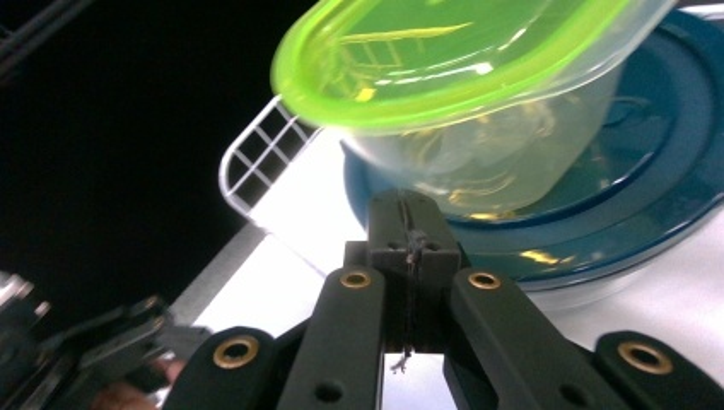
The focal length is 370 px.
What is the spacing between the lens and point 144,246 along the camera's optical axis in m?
1.06

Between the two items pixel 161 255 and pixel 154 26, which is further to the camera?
pixel 161 255

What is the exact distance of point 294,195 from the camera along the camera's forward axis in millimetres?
298

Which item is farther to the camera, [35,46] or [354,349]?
[35,46]

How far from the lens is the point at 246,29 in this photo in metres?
1.09

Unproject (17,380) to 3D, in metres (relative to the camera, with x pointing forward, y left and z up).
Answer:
(0.194, 0.180, -0.092)

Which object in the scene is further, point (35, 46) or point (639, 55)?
point (35, 46)

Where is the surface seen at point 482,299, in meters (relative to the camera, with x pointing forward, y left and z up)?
(0.066, -0.022, -0.017)

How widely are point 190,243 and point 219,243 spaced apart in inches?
3.82

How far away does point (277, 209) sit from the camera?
294 millimetres

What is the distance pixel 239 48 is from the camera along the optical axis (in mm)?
1089

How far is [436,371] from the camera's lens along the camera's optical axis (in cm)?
35.7

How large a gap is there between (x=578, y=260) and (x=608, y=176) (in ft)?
0.11

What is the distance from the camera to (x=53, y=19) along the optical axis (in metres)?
0.80

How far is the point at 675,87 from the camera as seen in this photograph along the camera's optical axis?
0.13m

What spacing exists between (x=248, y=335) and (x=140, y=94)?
107.6 cm

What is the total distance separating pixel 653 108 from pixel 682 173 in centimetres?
3.0
